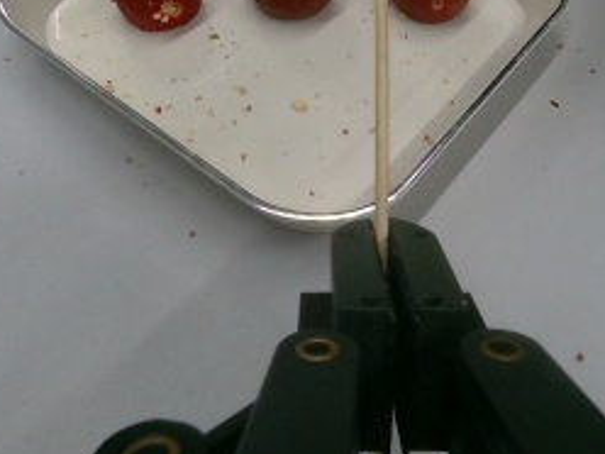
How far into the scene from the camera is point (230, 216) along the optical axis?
15.1 cm

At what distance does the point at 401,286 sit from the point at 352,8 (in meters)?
0.143

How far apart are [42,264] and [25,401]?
0.117 feet

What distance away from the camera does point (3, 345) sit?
131mm

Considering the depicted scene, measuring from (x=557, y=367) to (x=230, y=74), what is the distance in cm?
14.1

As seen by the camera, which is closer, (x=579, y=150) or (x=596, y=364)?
(x=596, y=364)

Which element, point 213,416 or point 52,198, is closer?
point 213,416

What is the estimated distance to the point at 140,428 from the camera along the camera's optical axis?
6.1cm

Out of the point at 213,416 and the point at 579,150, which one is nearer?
the point at 213,416

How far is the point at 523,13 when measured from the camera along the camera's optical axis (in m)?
0.194

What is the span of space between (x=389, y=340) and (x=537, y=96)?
0.137 metres

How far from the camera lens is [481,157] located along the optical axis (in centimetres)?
16.4

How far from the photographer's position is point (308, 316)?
0.274 feet

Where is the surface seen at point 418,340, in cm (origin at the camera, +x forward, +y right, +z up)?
(7.2, 1.6, -1.6)

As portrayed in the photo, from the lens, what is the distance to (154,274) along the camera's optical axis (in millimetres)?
142

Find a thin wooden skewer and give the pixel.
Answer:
[381, 89]

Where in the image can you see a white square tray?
[272,125]

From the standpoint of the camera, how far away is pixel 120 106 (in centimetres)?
14.6

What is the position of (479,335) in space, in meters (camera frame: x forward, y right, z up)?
(0.070, 0.024, -0.015)
